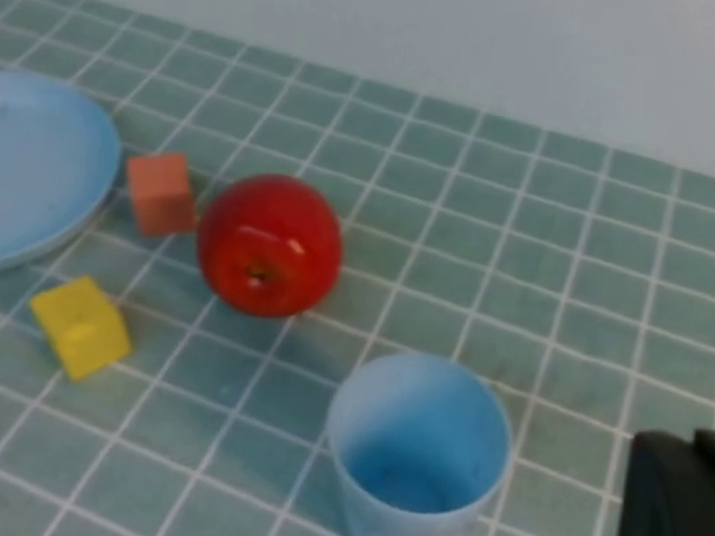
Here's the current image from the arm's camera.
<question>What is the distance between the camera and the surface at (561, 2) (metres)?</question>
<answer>0.549 m</answer>
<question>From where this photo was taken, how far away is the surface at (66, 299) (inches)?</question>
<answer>17.2 in</answer>
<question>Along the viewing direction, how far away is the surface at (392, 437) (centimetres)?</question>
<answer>40.9 cm</answer>
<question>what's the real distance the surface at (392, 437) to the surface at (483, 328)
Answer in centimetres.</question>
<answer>11.4 cm</answer>
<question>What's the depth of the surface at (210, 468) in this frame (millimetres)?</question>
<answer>421 mm</answer>
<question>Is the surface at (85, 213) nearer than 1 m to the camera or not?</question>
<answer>yes</answer>
